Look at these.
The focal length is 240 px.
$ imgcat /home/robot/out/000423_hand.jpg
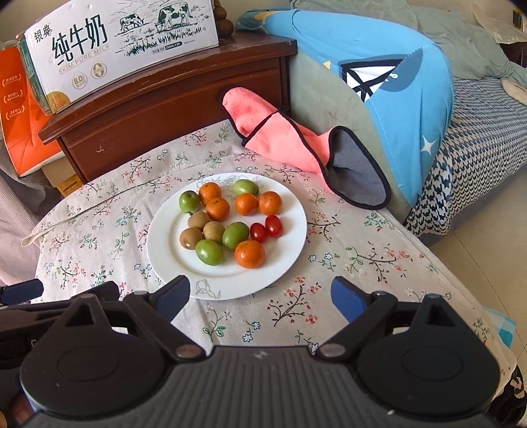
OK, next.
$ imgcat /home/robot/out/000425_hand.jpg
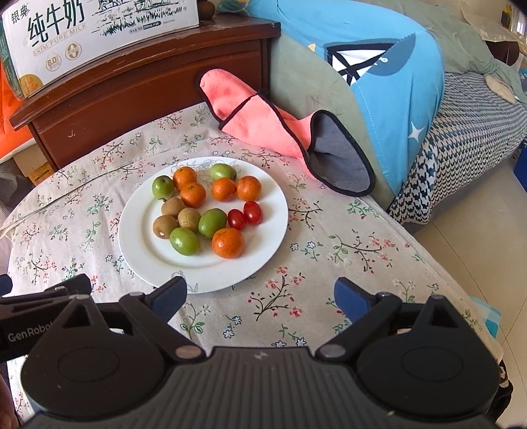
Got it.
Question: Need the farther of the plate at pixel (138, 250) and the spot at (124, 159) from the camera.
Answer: The spot at (124, 159).

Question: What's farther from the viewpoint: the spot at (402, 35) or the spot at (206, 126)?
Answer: The spot at (206, 126).

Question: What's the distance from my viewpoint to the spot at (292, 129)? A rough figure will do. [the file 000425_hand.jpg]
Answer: ~14 inches.

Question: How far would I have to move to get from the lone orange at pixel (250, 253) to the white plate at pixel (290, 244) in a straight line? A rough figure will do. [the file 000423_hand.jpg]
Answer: ~2 inches.

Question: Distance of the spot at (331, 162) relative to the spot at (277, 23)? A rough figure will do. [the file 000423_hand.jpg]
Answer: ~13 inches.

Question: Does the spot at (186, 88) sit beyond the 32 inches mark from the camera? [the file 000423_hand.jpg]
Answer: No.

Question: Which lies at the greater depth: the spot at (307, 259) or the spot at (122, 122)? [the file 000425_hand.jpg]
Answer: The spot at (122, 122).

